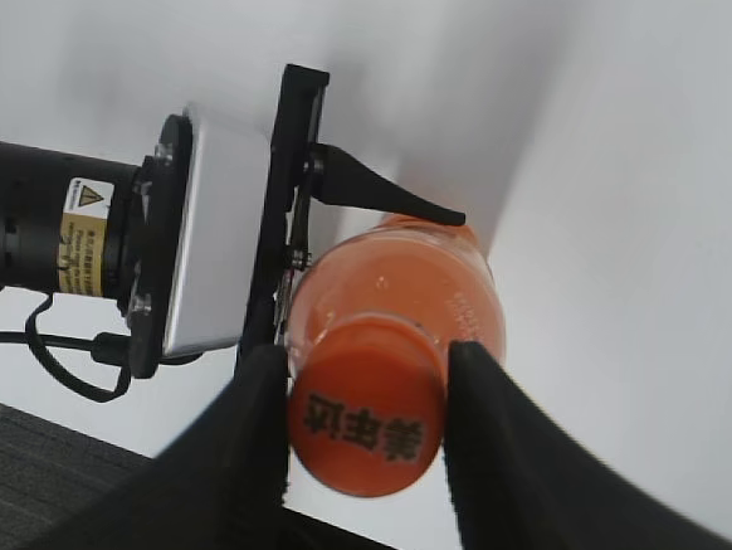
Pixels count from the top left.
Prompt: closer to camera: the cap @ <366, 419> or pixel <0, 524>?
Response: the cap @ <366, 419>

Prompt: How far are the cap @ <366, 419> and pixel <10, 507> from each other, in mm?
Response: 1441 millimetres

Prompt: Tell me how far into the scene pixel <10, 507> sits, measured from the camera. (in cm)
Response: 127.9 centimetres

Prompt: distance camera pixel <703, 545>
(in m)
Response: 0.061 metres

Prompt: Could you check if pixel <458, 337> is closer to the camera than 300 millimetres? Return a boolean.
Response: true

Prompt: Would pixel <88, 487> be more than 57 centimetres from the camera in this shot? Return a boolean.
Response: true

